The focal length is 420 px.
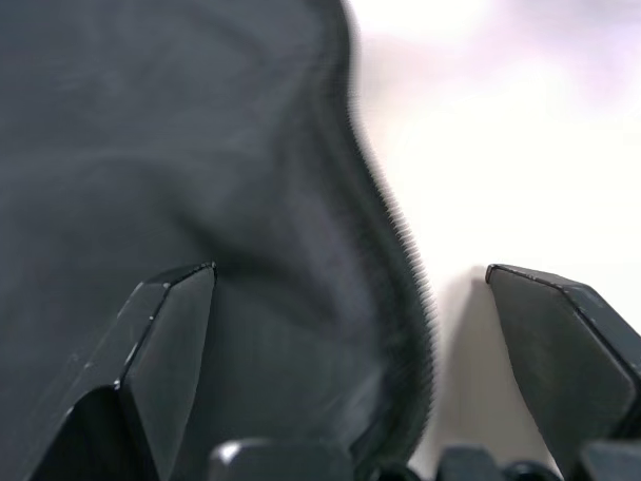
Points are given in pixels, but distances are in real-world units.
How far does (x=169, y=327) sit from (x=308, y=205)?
49 mm

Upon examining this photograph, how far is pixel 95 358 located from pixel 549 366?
7.7 cm

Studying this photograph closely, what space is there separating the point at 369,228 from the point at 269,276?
2.7cm

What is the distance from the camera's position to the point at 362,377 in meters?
0.089

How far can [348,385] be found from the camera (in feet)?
0.293

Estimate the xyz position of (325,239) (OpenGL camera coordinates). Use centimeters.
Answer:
(0.1, 0.0, -10.2)

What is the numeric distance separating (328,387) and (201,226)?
51 mm

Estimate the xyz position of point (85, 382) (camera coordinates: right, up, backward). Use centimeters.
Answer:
(-3.2, -2.0, -5.7)

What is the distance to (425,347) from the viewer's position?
94 millimetres

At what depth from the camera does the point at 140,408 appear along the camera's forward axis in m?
0.060

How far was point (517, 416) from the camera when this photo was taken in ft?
0.304

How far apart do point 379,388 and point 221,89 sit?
108mm

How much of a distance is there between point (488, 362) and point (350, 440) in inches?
1.50

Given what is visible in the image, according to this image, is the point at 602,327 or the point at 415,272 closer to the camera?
the point at 602,327

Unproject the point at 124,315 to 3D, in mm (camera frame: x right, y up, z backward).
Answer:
(-32, -12, -68)

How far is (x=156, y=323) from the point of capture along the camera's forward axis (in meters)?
0.067

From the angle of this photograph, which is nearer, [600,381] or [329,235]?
[600,381]

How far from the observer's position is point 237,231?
105 mm

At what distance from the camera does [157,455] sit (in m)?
0.065

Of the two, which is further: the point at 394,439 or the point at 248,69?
the point at 248,69

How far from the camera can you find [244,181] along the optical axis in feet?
0.362

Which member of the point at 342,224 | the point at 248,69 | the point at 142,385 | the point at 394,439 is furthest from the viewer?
the point at 248,69

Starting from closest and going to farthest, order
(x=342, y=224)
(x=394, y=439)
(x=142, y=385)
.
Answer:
(x=142, y=385) → (x=394, y=439) → (x=342, y=224)
